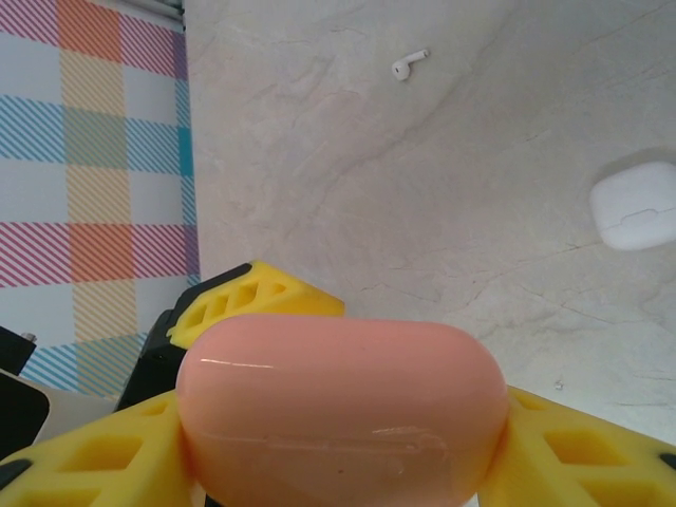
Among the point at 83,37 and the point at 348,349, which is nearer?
the point at 348,349

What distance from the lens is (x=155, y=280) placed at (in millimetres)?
681

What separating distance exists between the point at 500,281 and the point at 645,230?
0.320 ft

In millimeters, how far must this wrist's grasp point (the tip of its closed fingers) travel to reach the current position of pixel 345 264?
326

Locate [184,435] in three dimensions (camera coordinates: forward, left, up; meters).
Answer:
(0.072, 0.026, -0.032)

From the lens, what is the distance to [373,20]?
0.381 meters

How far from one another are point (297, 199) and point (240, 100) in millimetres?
183

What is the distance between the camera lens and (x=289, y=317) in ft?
0.261

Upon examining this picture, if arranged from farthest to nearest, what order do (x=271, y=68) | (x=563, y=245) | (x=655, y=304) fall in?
(x=271, y=68) > (x=563, y=245) > (x=655, y=304)

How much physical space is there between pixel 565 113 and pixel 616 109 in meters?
0.028

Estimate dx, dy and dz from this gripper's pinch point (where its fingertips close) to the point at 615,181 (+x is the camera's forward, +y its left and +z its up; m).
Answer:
(0.143, -0.160, 0.077)

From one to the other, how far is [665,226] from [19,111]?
2.390 feet

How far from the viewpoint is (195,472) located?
74 millimetres

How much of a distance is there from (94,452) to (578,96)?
30.6cm

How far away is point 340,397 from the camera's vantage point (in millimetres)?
68

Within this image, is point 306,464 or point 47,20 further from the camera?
point 47,20

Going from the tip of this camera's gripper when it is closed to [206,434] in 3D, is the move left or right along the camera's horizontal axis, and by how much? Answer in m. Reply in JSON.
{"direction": "left", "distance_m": 0.023}

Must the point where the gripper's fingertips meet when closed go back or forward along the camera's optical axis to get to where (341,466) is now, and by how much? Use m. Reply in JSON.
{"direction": "back", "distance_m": 0.022}

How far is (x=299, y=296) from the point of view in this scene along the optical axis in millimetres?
124

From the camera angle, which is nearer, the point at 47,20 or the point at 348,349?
the point at 348,349

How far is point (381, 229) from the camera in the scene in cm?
38.2

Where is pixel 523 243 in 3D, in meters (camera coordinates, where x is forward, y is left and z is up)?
(0.290, -0.134, 0.008)

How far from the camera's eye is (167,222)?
27.61 inches

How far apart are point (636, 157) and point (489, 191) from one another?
0.091m

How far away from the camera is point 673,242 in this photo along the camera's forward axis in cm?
23.1

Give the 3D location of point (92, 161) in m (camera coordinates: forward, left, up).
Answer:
(0.628, 0.367, 0.143)

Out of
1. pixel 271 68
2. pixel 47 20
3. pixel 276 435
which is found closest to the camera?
pixel 276 435
